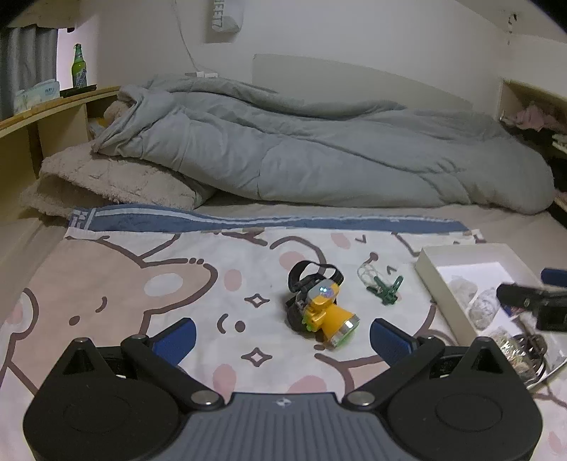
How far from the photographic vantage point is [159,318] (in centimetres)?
33.9

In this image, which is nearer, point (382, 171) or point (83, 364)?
point (83, 364)

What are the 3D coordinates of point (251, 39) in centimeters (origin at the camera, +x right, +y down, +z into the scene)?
(-13.1, -88.2, 78.3)

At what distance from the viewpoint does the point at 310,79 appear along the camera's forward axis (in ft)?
2.982

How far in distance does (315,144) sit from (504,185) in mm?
728

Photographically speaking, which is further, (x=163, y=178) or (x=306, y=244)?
(x=163, y=178)

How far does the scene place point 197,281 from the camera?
396mm

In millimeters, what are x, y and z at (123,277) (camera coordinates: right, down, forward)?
(-264, 30, 379)

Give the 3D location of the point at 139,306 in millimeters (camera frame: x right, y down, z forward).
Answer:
(-215, 69, 348)

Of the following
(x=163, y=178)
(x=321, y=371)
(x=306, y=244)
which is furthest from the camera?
(x=163, y=178)

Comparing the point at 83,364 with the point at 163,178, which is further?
the point at 163,178

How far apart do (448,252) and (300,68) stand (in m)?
0.914

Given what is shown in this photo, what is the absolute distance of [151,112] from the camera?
1.500ft

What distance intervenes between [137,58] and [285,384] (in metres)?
1.256

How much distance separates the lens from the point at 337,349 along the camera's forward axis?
32.0cm

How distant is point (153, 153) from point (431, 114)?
1032mm

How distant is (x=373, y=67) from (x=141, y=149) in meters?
1.017

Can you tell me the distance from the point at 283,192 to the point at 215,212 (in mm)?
169

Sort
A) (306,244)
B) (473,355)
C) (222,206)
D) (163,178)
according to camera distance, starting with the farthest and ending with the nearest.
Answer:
(222,206), (163,178), (306,244), (473,355)

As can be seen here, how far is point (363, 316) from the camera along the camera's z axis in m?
0.368

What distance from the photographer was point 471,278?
433 mm

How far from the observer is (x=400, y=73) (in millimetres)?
907

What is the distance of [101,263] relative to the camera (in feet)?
1.272
